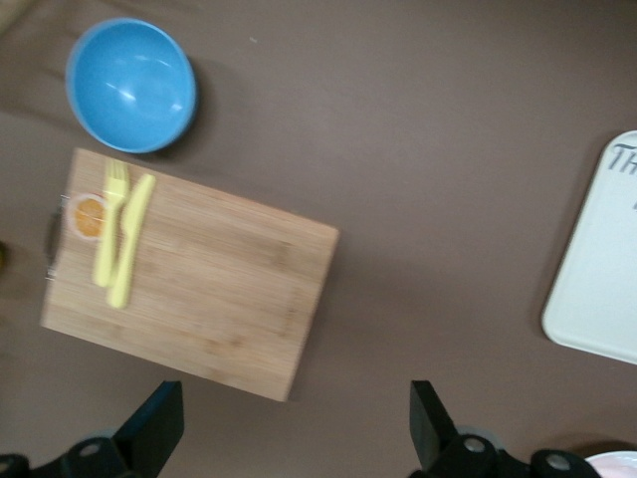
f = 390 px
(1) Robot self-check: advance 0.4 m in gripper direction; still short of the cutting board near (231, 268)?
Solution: no
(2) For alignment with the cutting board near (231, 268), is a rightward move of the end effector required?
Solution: no
